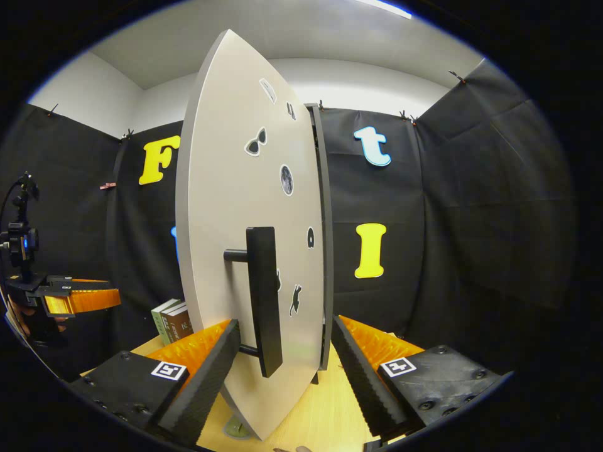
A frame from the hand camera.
What's the length of the vector from point [319, 351] to point [302, 347]?
(A) 9 centimetres
(B) 17 centimetres
(C) 5 centimetres
(D) 3 centimetres

(B)

What's the length of the vector from point [314, 188] to point [124, 208]?
(A) 232 centimetres
(B) 106 centimetres

(B)

What's the length of the vector from point [434, 307] to point [286, 299]?
(A) 102 centimetres
(B) 61 centimetres

(A)

Which is the more faraway one, point [200, 88] or point [124, 208]?
(A) point [200, 88]
(B) point [124, 208]

(B)

What's the distance to point [286, 299] from the camera position?
(A) 58 centimetres
(B) 127 centimetres
(C) 26 centimetres

(C)

Is distance camera to point [434, 307] smaller than 70 centimetres?
(A) No
(B) Yes

(A)

20 centimetres — is point [302, 347] closer than that to the camera?
(A) Yes
(B) No

(B)

Depth to point [319, 351], please.
(A) 77 centimetres
(B) 44 centimetres

(B)

